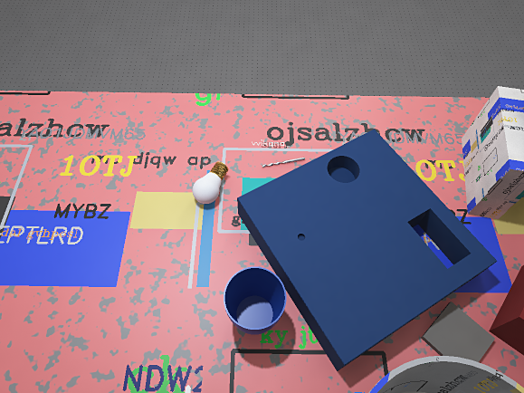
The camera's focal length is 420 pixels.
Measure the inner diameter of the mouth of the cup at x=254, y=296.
50 millimeters
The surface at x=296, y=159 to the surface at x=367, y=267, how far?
156 millimeters
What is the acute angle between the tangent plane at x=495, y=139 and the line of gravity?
0°
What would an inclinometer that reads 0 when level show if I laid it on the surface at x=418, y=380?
78°
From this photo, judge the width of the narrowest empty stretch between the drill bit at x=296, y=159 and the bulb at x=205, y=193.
41 millimeters
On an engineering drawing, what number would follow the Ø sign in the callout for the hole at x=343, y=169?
34 millimeters
